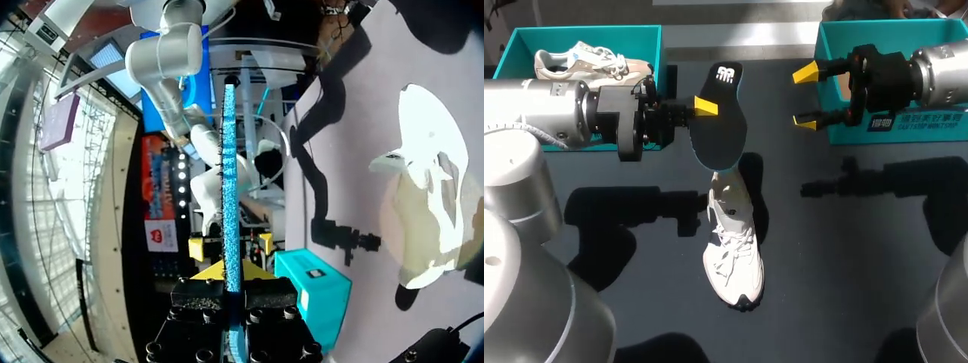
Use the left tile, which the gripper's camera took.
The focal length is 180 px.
The insole at pixel (232, 177) is at a depth of 0.089 m.
Measured from the camera, the spot at pixel (92, 277) is 3.621 m away.
The camera is separated from the spot at pixel (119, 291) by 4.022 m.
From the camera, the spot at pixel (181, 243) is more distant than the spot at pixel (248, 309) by 5.698 m.
